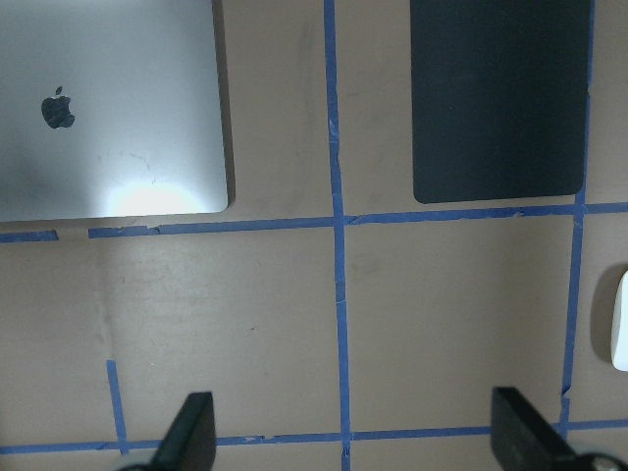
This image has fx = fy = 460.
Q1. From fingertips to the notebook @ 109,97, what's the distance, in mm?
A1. My estimate: 380 mm.

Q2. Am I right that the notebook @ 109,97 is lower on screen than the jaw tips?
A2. No.

